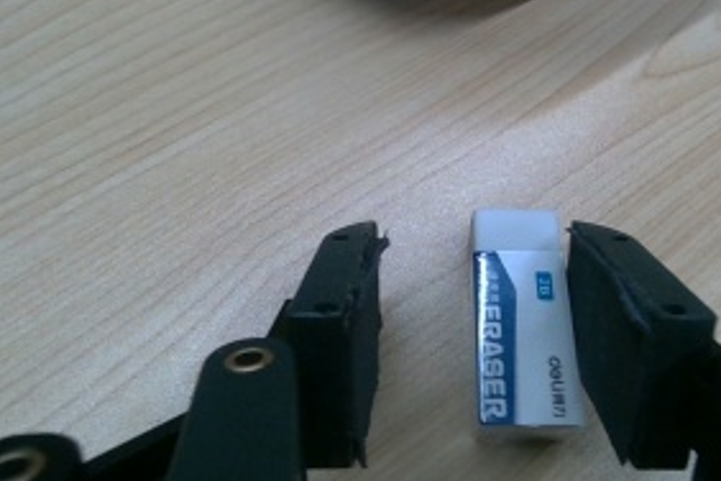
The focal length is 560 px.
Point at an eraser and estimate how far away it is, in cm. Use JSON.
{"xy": [525, 323], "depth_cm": 8.9}
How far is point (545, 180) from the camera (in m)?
0.130
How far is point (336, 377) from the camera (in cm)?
7.2
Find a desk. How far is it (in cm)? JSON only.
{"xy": [134, 121], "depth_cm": 13.6}
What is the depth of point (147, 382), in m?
0.105
